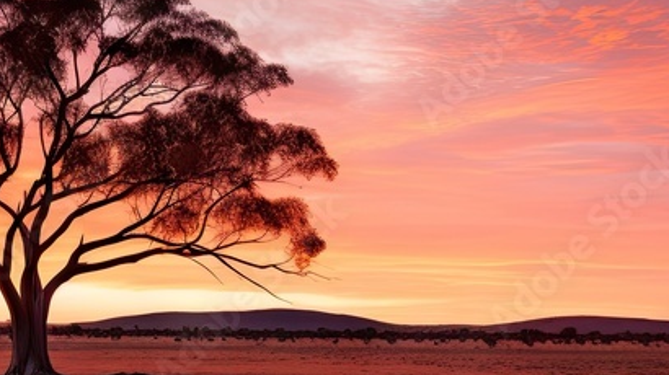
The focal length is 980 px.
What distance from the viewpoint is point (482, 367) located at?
49386mm

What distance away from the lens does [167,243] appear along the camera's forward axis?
1319 inches

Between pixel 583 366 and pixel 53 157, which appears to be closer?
pixel 53 157

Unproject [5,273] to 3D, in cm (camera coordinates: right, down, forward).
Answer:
(-1041, 274, 3194)

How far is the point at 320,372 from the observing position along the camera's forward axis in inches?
1754

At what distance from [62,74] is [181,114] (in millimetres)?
3852

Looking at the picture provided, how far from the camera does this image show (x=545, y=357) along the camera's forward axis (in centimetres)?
6406

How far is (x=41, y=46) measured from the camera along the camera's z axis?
3049cm

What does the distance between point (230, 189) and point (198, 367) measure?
57.9 ft

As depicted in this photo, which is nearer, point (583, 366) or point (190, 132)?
point (190, 132)

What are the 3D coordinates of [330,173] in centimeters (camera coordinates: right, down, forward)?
(-11, -47, 3363)

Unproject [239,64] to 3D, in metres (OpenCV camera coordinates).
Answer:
(-3.15, -4.11, 33.12)

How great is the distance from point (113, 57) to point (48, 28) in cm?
229

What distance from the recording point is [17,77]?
3101cm

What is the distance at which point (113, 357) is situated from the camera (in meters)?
60.2

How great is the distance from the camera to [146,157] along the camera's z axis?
31.8 meters

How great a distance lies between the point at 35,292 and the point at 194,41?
31.4ft

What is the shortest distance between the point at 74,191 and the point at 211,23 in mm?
7094

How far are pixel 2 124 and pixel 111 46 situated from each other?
4155mm

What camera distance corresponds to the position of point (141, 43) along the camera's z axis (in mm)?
32021
